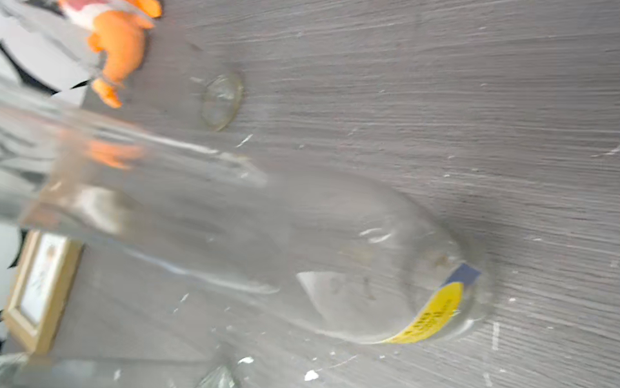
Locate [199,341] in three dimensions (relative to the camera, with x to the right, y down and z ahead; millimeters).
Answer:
(-112, 140, 449)

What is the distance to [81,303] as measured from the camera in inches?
23.53

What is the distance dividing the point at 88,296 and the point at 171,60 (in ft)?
1.048

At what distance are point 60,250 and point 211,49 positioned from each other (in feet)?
1.139

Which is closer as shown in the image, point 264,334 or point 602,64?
point 602,64

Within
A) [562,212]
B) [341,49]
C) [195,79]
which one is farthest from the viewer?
[195,79]

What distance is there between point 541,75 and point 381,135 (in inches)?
5.14

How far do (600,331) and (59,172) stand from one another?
0.942ft

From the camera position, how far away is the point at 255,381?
39.5cm

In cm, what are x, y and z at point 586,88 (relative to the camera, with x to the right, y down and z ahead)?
(18.9, -6.7, 28.7)

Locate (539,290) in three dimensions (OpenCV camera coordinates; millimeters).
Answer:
(149, 58, 276)

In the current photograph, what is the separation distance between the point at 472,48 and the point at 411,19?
0.229 ft

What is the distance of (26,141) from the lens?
0.088 meters

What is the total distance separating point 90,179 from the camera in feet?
0.321

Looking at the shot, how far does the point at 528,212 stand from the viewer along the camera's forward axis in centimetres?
29.0

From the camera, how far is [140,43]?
634mm

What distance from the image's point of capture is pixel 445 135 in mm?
341

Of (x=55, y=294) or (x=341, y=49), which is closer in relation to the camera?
(x=341, y=49)

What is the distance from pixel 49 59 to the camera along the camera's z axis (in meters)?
0.767

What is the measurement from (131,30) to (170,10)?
2.62 inches

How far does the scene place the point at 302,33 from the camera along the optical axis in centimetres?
46.8

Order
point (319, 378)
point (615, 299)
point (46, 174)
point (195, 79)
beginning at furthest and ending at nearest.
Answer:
point (195, 79), point (319, 378), point (615, 299), point (46, 174)

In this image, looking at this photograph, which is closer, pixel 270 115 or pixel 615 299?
pixel 615 299
